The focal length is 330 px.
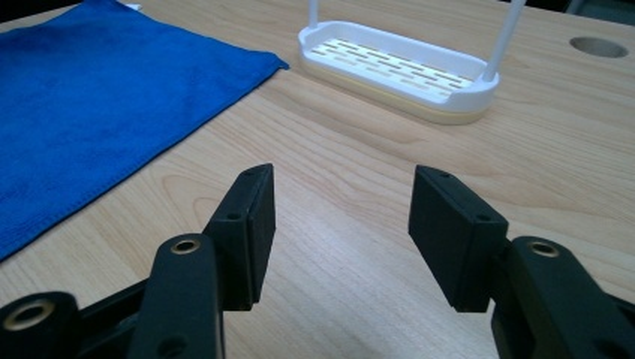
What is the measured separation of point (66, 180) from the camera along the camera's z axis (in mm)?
190

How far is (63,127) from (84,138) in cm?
2.4

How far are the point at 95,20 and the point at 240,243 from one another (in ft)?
1.390

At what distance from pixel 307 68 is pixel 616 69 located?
27.7cm

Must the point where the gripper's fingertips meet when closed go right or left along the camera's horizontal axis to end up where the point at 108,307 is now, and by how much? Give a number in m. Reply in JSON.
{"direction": "left", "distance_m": 0.049}

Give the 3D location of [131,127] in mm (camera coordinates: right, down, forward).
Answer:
(-130, -36, 226)

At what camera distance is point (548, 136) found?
0.222 metres

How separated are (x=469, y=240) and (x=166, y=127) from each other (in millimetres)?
212

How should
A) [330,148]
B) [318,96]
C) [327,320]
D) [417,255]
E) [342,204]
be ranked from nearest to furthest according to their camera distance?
[327,320]
[417,255]
[342,204]
[330,148]
[318,96]

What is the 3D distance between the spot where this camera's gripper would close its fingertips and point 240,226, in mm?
48

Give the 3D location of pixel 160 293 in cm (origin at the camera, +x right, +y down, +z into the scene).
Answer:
(-2.7, 2.0, 5.5)

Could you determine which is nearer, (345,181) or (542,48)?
(345,181)

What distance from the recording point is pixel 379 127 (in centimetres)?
22.9

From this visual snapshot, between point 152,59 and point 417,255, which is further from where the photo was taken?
point 152,59

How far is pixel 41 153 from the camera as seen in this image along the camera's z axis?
0.207m

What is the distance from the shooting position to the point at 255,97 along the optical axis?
0.841ft

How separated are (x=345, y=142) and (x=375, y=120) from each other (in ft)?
0.113

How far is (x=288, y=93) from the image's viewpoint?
0.261 meters

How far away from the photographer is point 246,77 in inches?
10.76

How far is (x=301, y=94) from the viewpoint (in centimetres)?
26.0

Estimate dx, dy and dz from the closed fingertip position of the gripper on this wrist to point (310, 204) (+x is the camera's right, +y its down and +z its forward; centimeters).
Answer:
(-1.2, 0.7, 6.8)

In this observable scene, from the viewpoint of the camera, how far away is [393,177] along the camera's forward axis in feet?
0.638

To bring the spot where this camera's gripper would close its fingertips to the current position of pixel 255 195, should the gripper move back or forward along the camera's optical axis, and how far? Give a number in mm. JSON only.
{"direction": "back", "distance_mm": 29}

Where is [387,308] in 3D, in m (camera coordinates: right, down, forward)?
(0.030, 0.056, 0.139)

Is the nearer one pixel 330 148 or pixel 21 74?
pixel 330 148

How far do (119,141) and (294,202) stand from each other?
0.130 m

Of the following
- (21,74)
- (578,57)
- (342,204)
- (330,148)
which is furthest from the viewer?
(578,57)
